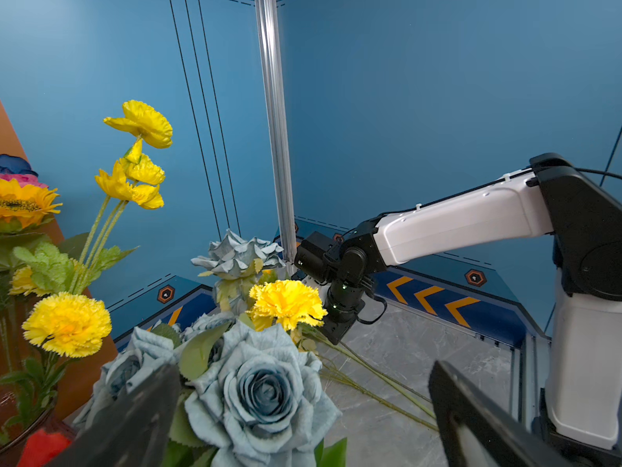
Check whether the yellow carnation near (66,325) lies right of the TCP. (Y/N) N
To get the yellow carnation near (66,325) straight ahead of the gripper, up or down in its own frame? Down.
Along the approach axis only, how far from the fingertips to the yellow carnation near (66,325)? 129 millimeters.
